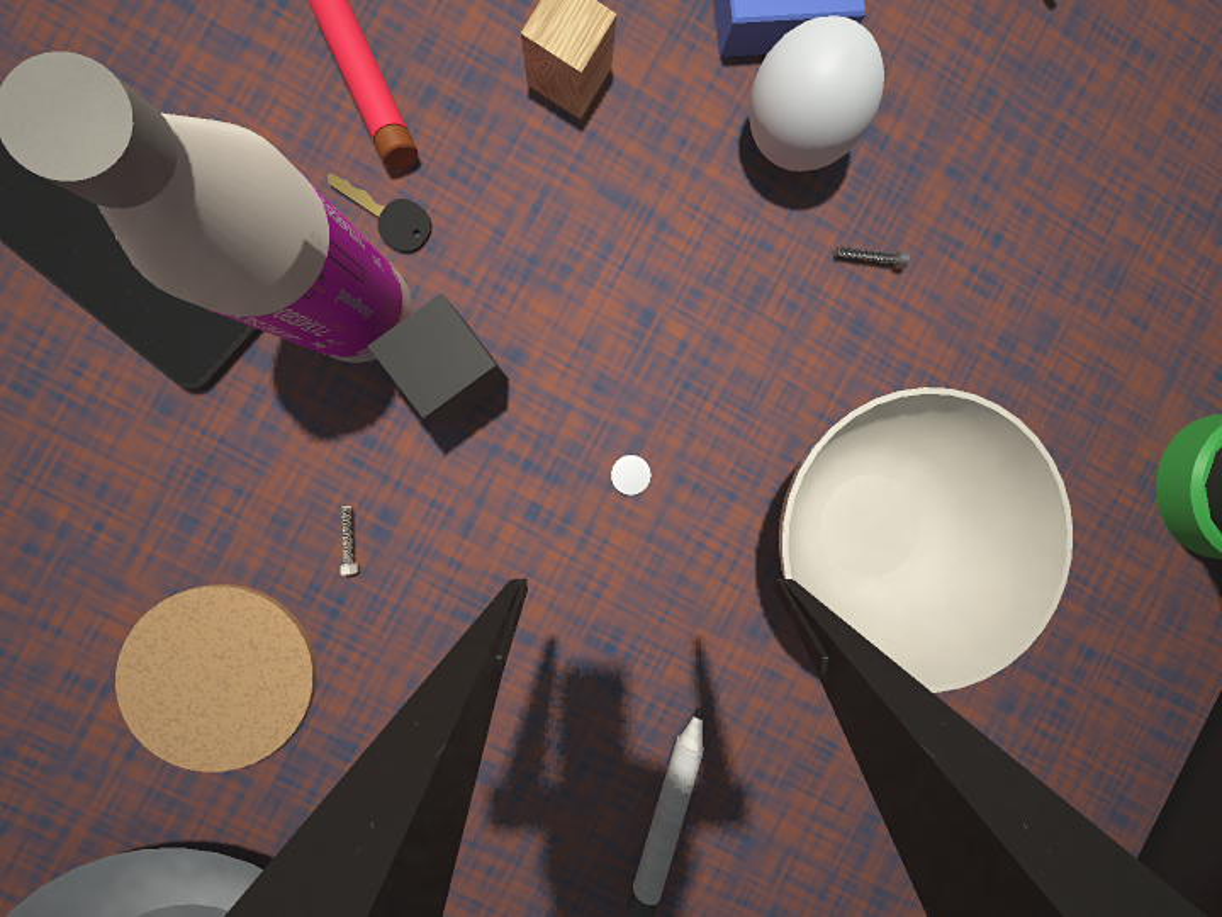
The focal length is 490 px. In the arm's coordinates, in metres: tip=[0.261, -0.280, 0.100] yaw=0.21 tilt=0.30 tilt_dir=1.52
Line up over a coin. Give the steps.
Coin: pixel (630, 474)
Going straight down, the gripper lands at: (611, 514)
Gap right in the image ≈ 0.011 m
Gap up in the image ≈ 0.022 m
Image right, in the arm's axes = (cos(yaw), sin(yaw)) = (cos(0.21), sin(0.21)) = (0.978, 0.208)
Image up, in the arm's axes = (-sin(yaw), cos(yaw)) = (-0.208, 0.978)
Move = gap right × image right + gap up × image up = 0.011 × (0.978, 0.208) + 0.022 × (-0.208, 0.978) = (0.006, 0.024) m
Goal = tip + move = (0.261, -0.280) + (0.006, 0.024) = (0.267, -0.256) m
Length of the move = √(0.006² + 0.024²) = 0.025 m
Lined up before moving (within 0.02 m)? 0.025 ≥ 0.02, so no
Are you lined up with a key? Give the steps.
Key: pixel (391, 218)
Going straight down, the gripper lands at: (611, 514)
Gap right in the image ≈ -0.118 m
Gap up in the image ≈ 0.162 m
Image right, in the arm's axes = (cos(yaw), sin(yaw)) = (cos(0.21), sin(0.21)) = (0.978, 0.208)
Image up, in the arm's axes = (-sin(yaw), cos(yaw)) = (-0.208, 0.978)
Move = gap right × image right + gap up × image up = -0.118 × (0.978, 0.208) + 0.162 × (-0.208, 0.978) = (-0.149, 0.134) m
Goal = tip + move = (0.261, -0.280) + (-0.149, 0.134) = (0.112, -0.146) m
Length of the move = √((-0.149)² + 0.134²) = 0.200 m
Lined up (within 0.02 m)? 0.200 ≥ 0.02, so no
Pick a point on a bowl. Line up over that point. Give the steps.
Bowl: pixel (932, 532)
Going straight down, the gripper lands at: (611, 514)
Gap right in the image ≈ 0.188 m
Gap up in the image ≈ -0.012 m
Image right, in the arm's axes = (cos(yaw), sin(yaw)) = (cos(0.21), sin(0.21)) = (0.978, 0.208)
Image up, in the arm's axes = (-sin(yaw), cos(yaw)) = (-0.208, 0.978)
Move = gap right × image right + gap up × image up = 0.188 × (0.978, 0.208) + (-0.012) × (-0.208, 0.978) = (0.186, 0.027) m
Goal = tip + move = (0.261, -0.280) + (0.186, 0.027) = (0.447, -0.253) m
Length of the move = √(0.186² + 0.027²) = 0.188 m
Lined up before moving (within 0.02 m)? 0.188 ≥ 0.02, so no
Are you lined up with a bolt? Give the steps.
Bolt: pixel (348, 544)
Going straight down, the gripper lands at: (611, 514)
Gap right in the image ≈ -0.142 m
Gap up in the image ≈ -0.013 m
Image right, in the arm's axes = (cos(yaw), sin(yaw)) = (cos(0.21), sin(0.21)) = (0.978, 0.208)
Image up, in the arm's axes = (-sin(yaw), cos(yaw)) = (-0.208, 0.978)
Move = gap right × image right + gap up × image up = -0.142 × (0.978, 0.208) + (-0.013) × (-0.208, 0.978) = (-0.136, -0.042) m
Goal = tip + move = (0.261, -0.280) + (-0.136, -0.042) = (0.125, -0.322) m
Length of the move = √((-0.136)² + (-0.042)²) = 0.142 m
Lined up (within 0.02 m)? 0.142 ≥ 0.02, so no
